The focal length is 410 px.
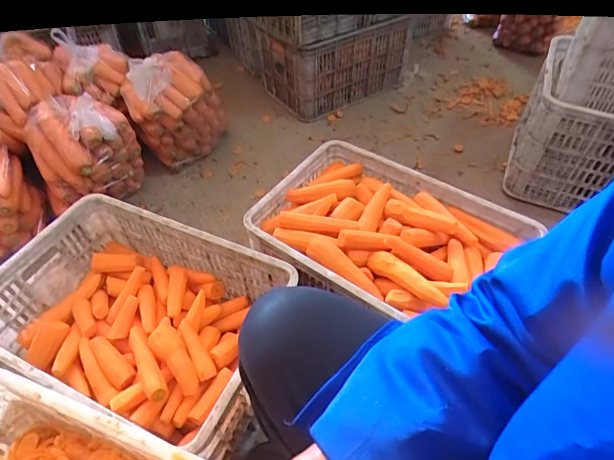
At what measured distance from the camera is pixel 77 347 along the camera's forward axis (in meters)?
0.794

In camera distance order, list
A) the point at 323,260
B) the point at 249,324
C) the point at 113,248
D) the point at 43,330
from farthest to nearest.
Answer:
the point at 113,248 → the point at 43,330 → the point at 323,260 → the point at 249,324

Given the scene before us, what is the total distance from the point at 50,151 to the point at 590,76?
1332 mm

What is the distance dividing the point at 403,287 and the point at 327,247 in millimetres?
155

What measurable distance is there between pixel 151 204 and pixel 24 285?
525 mm

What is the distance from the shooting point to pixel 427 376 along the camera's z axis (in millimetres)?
321

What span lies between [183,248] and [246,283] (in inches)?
6.21

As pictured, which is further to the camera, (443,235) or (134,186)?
(134,186)

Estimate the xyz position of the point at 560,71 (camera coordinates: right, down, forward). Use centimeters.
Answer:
(62.8, -39.5, 102.1)

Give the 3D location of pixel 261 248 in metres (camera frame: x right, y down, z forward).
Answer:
(-0.090, 0.036, 0.821)

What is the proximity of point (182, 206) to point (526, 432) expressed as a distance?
1.169 m

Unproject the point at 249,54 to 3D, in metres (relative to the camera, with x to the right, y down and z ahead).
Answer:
(-0.278, -0.853, 1.999)

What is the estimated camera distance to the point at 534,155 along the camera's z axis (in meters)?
1.118

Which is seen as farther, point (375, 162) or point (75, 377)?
point (375, 162)

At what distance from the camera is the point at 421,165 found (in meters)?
1.405

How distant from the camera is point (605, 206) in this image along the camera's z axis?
0.261 metres

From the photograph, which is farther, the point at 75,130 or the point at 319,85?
the point at 319,85

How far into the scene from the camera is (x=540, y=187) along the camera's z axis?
46.09 inches

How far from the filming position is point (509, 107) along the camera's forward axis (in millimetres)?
1553

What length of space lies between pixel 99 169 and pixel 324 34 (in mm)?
1055

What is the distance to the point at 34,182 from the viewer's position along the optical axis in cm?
118.0

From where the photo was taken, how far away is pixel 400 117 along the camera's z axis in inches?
61.81

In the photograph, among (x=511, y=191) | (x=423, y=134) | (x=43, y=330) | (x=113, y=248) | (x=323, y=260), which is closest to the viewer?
(x=323, y=260)
